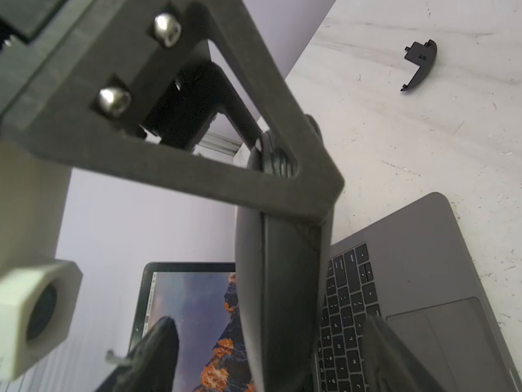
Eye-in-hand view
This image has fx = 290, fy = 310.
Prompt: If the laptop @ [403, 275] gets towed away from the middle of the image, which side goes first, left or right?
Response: Right.

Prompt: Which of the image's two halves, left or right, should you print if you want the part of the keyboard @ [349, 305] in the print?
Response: Right.

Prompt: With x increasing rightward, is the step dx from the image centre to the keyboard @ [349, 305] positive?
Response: Yes.

